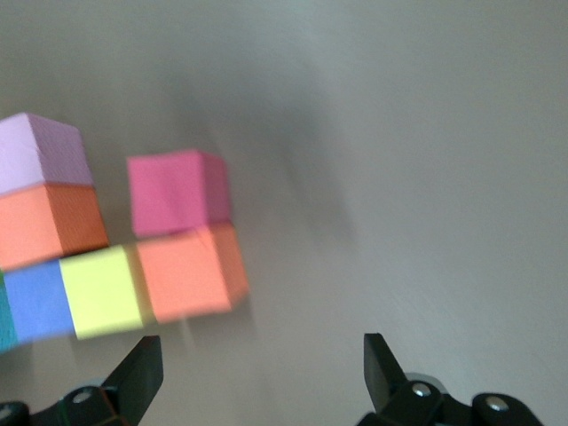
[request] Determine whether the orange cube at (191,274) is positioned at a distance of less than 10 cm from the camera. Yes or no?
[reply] No.
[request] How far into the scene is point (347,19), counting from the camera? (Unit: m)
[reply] 0.294
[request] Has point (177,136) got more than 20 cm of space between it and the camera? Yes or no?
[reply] Yes.
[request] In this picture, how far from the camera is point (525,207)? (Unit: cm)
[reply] 27.5
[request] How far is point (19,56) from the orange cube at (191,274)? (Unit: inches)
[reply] 11.8
